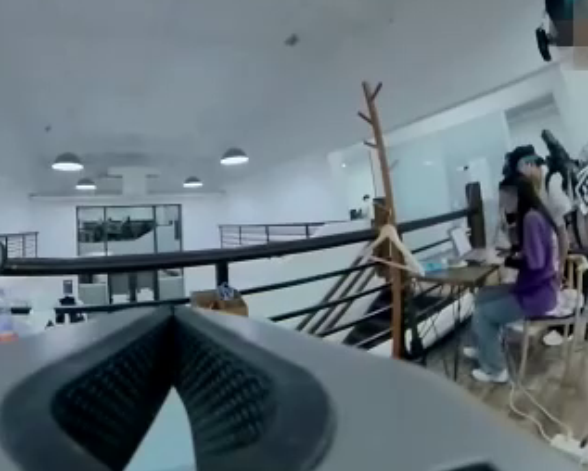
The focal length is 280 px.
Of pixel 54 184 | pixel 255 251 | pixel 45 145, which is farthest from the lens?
pixel 54 184

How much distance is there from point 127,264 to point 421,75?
3.859 m

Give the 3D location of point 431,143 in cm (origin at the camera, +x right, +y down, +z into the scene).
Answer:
(250.0, -147.3, 498.4)

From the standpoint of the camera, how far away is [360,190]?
5759mm

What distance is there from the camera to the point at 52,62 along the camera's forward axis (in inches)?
89.60

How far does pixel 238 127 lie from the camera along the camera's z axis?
5982 mm

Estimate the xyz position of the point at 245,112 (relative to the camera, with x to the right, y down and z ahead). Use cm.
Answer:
(-87.6, -252.7, 540.4)

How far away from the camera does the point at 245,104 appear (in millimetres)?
5137

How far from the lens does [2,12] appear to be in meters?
1.188

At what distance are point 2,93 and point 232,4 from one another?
3.732m

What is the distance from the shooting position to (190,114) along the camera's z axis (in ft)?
16.306

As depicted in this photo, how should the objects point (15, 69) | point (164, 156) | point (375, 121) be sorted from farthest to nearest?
point (164, 156) → point (15, 69) → point (375, 121)

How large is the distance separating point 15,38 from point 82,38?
0.892m

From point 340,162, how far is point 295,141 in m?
0.907

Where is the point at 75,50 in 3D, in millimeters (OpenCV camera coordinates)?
(-2693, -2385, 2304)

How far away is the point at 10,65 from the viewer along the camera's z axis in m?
1.905

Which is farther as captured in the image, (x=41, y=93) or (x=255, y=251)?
(x=41, y=93)

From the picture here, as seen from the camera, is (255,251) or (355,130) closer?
(255,251)

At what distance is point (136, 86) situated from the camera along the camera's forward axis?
3567mm

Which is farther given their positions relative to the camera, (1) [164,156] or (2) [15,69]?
(1) [164,156]

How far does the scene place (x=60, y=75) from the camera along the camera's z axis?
258.5 cm

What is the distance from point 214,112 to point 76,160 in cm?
291.9

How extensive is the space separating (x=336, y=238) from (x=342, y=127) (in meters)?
3.141
